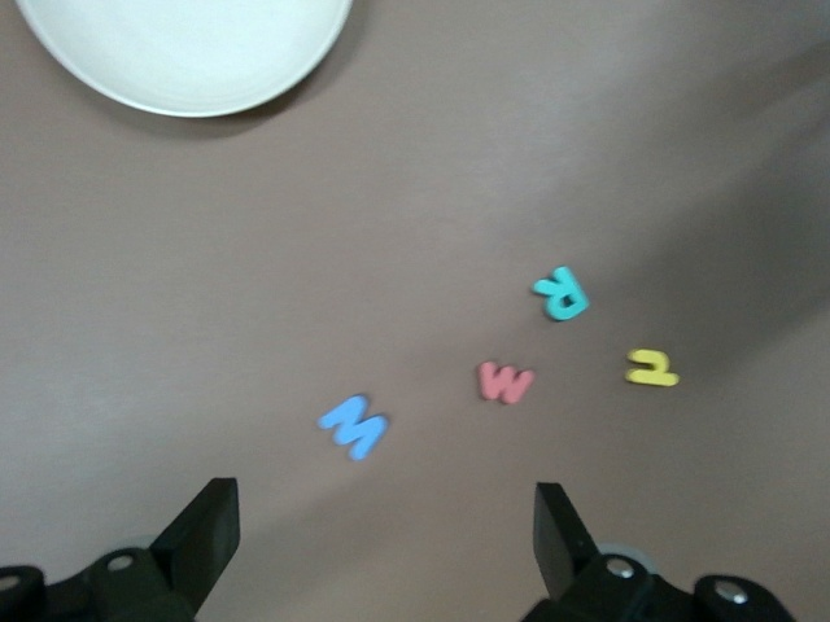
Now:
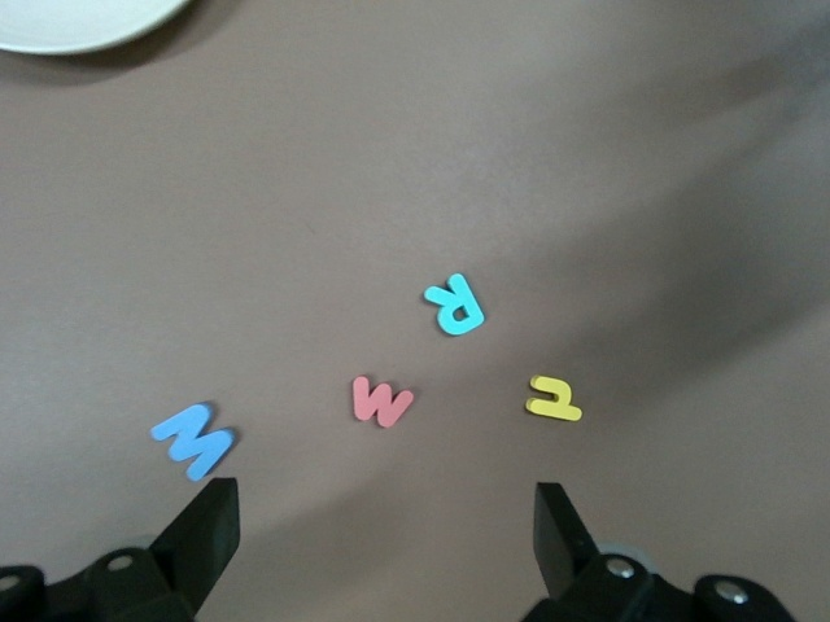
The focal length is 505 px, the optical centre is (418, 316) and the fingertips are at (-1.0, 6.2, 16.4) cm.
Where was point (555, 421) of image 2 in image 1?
[654, 387]
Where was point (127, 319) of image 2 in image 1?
[291, 327]
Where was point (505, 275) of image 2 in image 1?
[602, 263]
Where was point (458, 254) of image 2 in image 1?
[560, 249]
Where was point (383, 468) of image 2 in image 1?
[509, 438]
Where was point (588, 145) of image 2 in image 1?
[663, 142]
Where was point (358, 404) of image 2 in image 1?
[485, 386]
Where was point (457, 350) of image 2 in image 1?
[566, 332]
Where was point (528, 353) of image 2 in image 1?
[627, 329]
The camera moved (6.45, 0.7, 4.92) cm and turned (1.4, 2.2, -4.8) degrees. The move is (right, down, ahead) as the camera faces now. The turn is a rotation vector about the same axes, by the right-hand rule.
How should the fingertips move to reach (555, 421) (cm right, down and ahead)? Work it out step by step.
Match in image 1: (654, 387)
Lens distortion: small
Without the rotation = (654, 387) rotated by (-1.4, -2.2, 4.8) degrees = (625, 417)
Disparity in x = 625 - 555 = 70 px
Pixels from centre = 625 - 418 = 207 px
Depth = (focal length * move right - pixels from centre * move ahead) / disparity = (505 * 6.45 - 207 * 4.92) / 70 = (3257.25 - 1018.44) / 70 = 2238.81 / 70 = 32.0 cm
Right of the camera = (x - centre x) * depth / focal length = (555 - 418) * 32.0 / 505 = 8.7 cm
Down from the camera = (y - centre y) * depth / focal length = (421 - 316) * 32.0 / 505 = 6.7 cm
Offset = (right, down, depth) - fingertips = (8.7, 6.7, 32.0) - (-1.0, 6.2, 16.4) = (9.7, 0.5, 15.6) cm
Would the fingertips close on that exact spot? no
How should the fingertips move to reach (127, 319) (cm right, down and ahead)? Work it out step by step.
Match in image 1: (291, 327)
Lens distortion: small
Without the rotation = (291, 327) rotated by (-1.4, -2.2, 4.8) degrees = (269, 328)
Disparity in x = 269 - 127 = 142 px
Pixels from centre = 269 - 418 = -149 px
Depth = (focal length * move right - pixels from centre * move ahead) / disparity = (505 * 6.45 - (-149) * 4.92) / 142 = (3257.25 - (-733.08)) / 142 = 3990.33 / 142 = 28.1 cm
Right of the camera: about -16.4 cm
Down from the camera: about 0.2 cm
Offset = (right, down, depth) - fingertips = (-16.4, 0.2, 28.1) - (-1.0, 6.2, 16.4) = (-15.4, -6.0, 11.7) cm
Would the fingertips close on that exact spot? no
